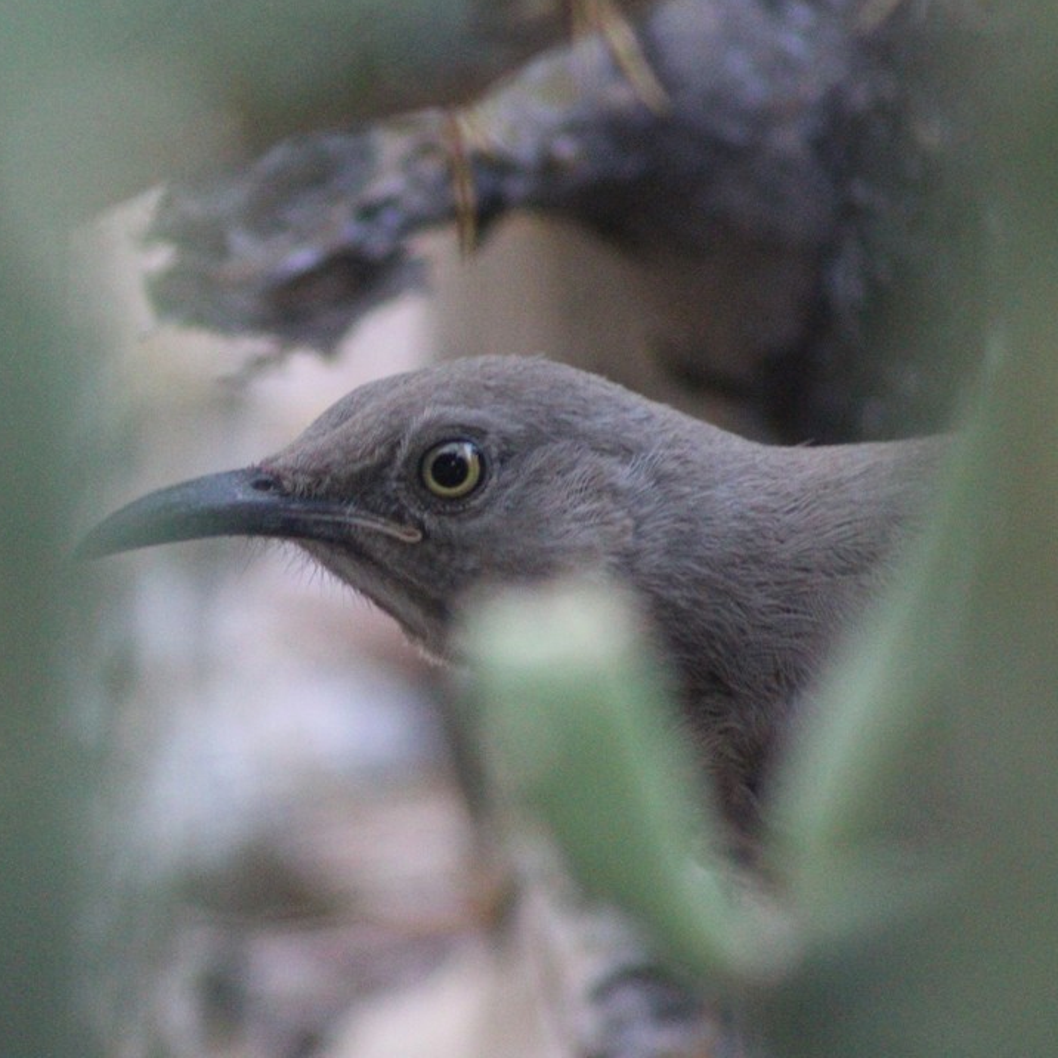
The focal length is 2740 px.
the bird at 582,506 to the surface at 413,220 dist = 3.7 centimetres
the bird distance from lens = 29.1 centimetres
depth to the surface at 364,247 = 30.0 centimetres
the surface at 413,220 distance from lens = 30.0 centimetres
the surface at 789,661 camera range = 27.6 centimetres
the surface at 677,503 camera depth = 29.2 centimetres
